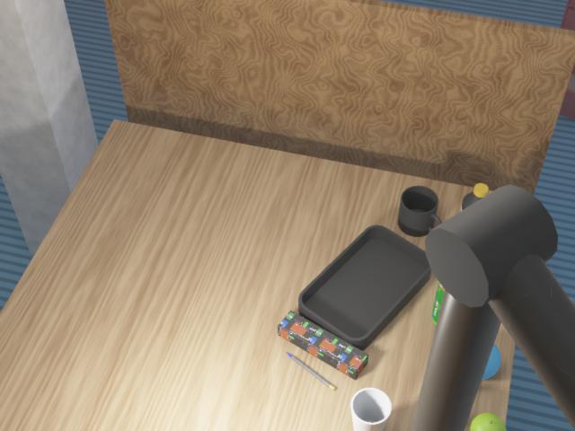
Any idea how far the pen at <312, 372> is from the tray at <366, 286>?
Approx. 25 centimetres
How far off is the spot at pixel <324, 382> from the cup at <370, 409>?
Approx. 12 centimetres
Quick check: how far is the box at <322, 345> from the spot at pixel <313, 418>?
Approx. 15 centimetres
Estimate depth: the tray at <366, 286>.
Approx. 190 centimetres
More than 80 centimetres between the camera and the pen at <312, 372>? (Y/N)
Y
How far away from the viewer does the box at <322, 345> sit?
Approx. 176 centimetres
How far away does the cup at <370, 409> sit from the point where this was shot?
Approx. 167 centimetres
